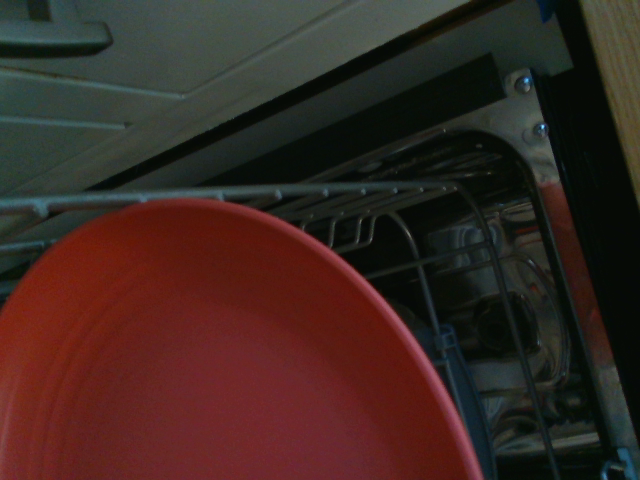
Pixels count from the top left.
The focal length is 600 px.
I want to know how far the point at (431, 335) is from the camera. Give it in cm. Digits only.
44.5
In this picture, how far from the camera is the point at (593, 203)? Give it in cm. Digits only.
32.1
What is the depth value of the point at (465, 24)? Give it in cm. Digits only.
32.8
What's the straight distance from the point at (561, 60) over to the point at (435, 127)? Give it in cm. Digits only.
7.5
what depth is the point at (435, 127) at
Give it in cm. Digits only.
35.7
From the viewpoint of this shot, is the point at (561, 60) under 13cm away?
no
